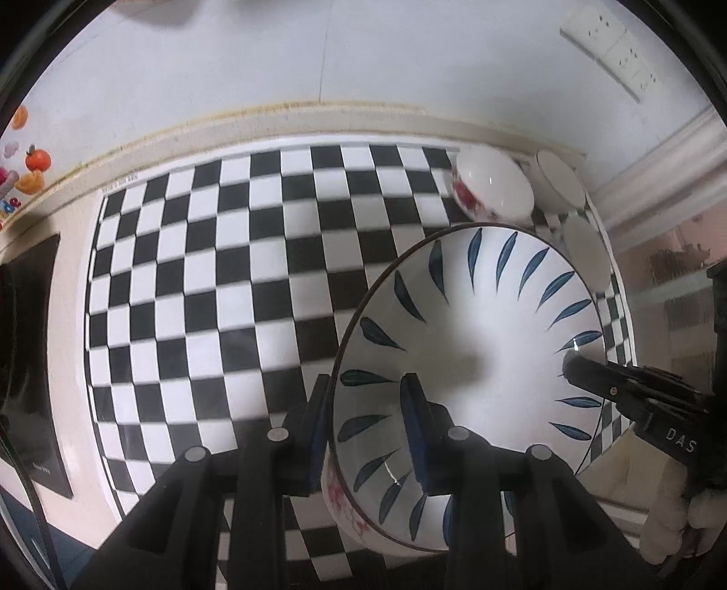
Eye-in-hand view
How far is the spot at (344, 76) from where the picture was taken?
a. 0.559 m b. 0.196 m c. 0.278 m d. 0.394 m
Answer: c
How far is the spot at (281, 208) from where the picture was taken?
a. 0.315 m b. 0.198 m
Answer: a
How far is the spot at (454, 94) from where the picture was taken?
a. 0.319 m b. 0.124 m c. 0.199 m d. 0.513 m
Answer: a
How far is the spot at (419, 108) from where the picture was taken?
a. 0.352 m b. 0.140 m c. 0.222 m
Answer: a
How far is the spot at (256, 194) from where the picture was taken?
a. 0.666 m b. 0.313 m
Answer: b
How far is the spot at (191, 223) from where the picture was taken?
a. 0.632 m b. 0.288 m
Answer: b
